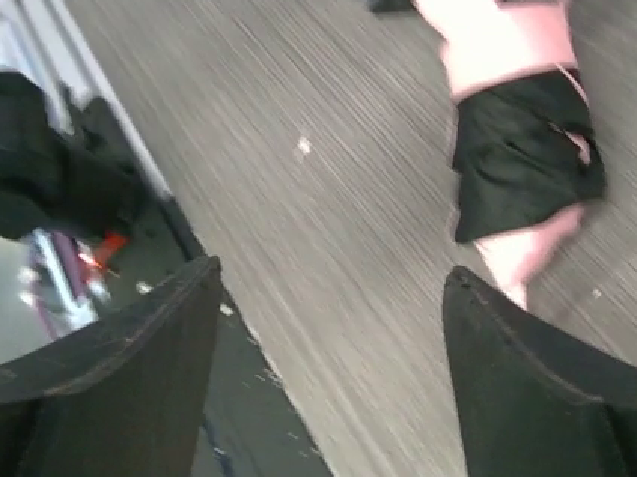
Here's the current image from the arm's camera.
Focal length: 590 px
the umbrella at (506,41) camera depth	25.4 cm.
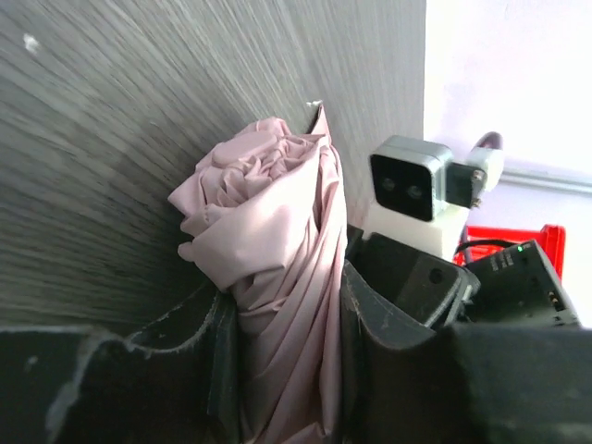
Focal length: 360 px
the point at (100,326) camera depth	10.5 cm.
